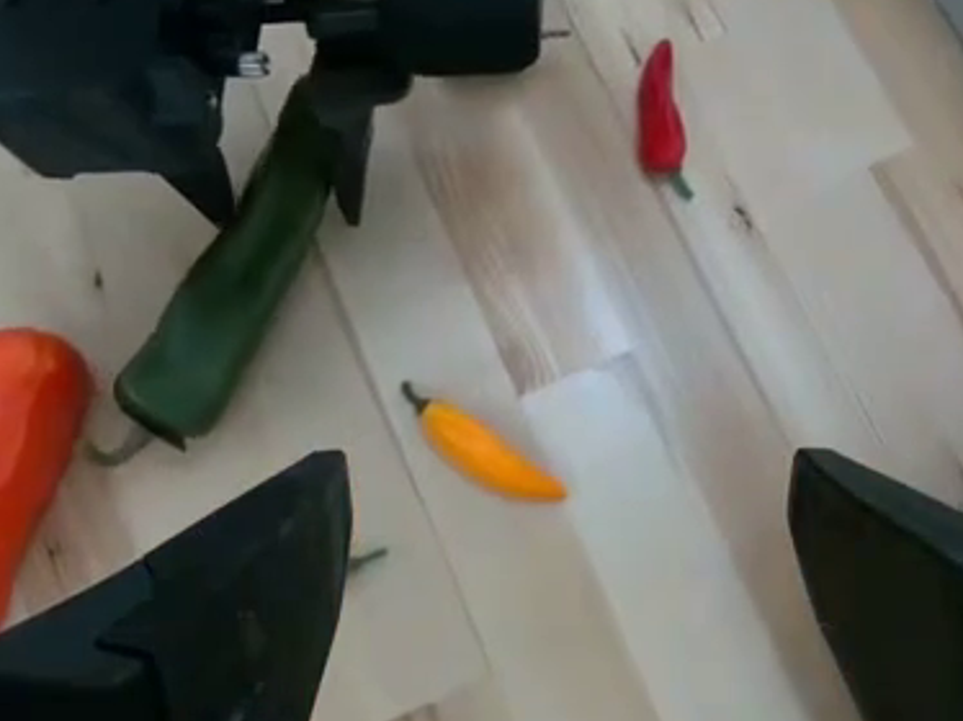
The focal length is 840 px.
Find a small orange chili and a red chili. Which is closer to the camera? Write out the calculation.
Small orange chili: pixel (490, 449), depth ≈ 27.5 cm
Red chili: pixel (660, 112), depth ≈ 30.4 cm
Depths: 27.5 < 30.4
Answer: small orange chili
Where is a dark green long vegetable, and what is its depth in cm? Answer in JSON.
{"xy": [230, 289], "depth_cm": 26.4}
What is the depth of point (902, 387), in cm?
29.0
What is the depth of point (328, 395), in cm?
28.9
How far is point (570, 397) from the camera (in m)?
0.289
